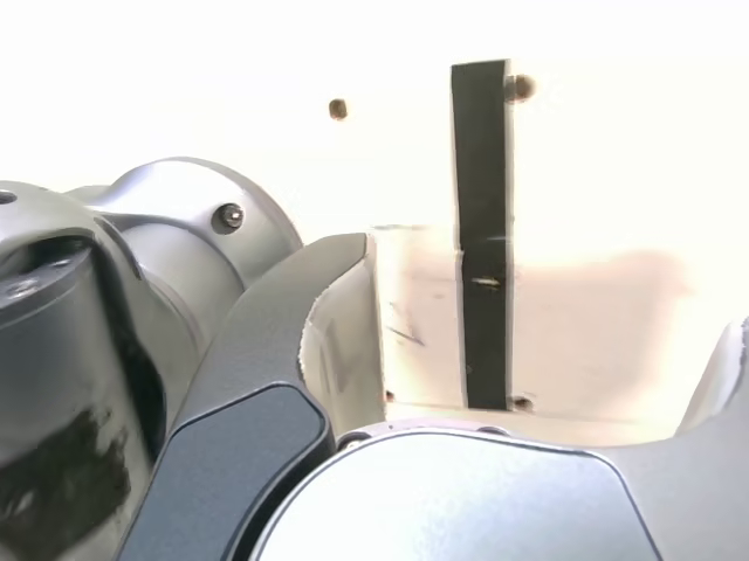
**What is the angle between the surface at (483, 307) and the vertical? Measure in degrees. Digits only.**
90

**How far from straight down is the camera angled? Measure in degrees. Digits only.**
31

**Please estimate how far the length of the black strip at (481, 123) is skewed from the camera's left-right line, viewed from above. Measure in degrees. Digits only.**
83

